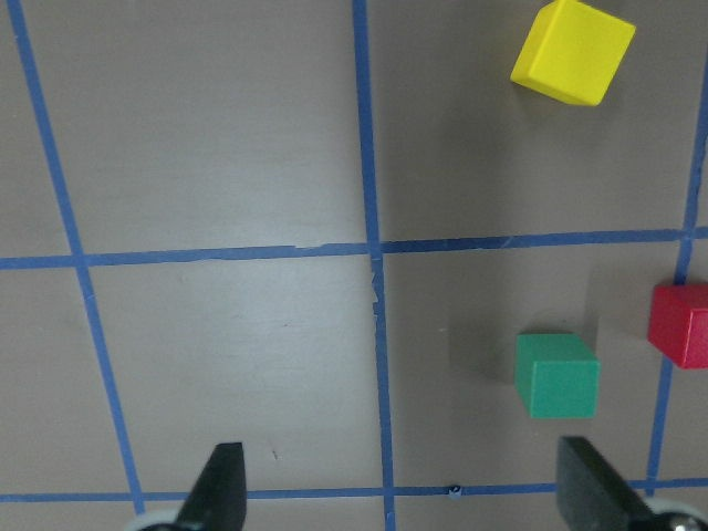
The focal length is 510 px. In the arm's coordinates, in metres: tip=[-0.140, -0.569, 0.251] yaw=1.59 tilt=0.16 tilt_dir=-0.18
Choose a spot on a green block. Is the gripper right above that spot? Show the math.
Green block: pixel (556, 378)
Where the gripper would land: (384, 253)
Offset right in the picture ≈ 0.126 m
Offset up in the picture ≈ -0.087 m
Picture right, in the arm's axes = (cos(yaw), sin(yaw)) = (cos(1.59), sin(1.59)) = (-0.019, 1.000)
Picture up, in the arm's axes = (-sin(yaw), cos(yaw)) = (-1.000, -0.019)
Move = offset right · picture right + offset up · picture up = 0.126 · (-0.019, 1.000) + (-0.087) · (-1.000, -0.019) = (0.085, 0.128) m
New position = tip + move = (-0.140, -0.569) + (0.085, 0.128) = (-0.055, -0.441) m
Distance to move = √(0.085² + 0.128²) = 0.154 m
Lined up (within 0.02 m)? 0.154 ≥ 0.02, so no
